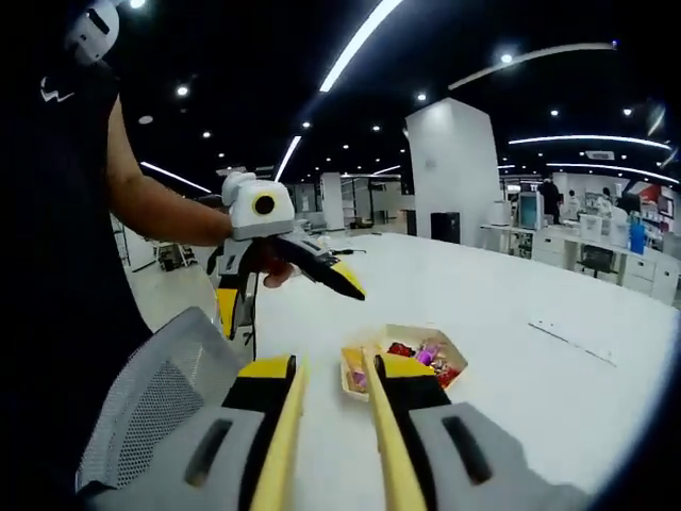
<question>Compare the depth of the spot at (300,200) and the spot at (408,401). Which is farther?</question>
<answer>The more distant is the spot at (300,200).</answer>
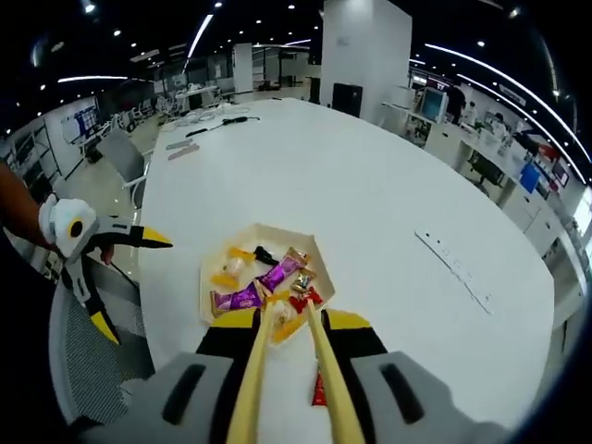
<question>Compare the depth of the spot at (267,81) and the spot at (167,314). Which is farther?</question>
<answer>The more distant is the spot at (267,81).</answer>
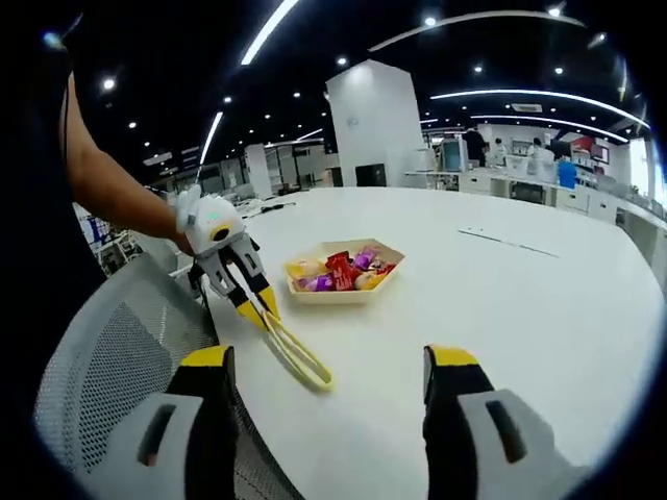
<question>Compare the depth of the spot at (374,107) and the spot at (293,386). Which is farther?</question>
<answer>The more distant is the spot at (374,107).</answer>
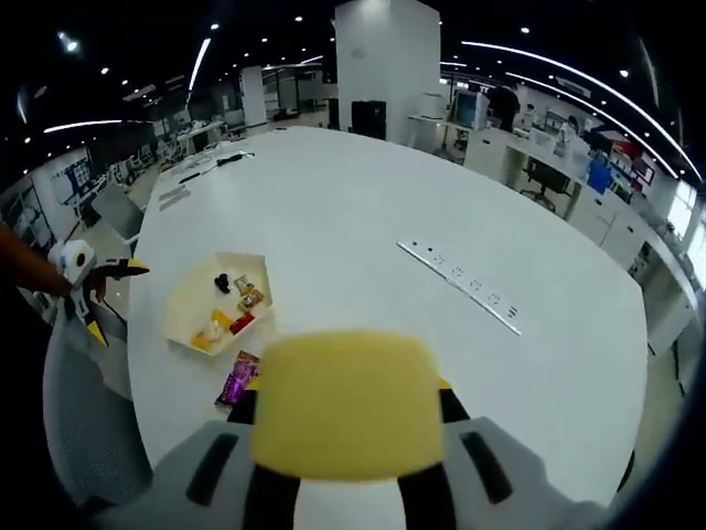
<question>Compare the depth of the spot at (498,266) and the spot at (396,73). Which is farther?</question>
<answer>The more distant is the spot at (396,73).</answer>
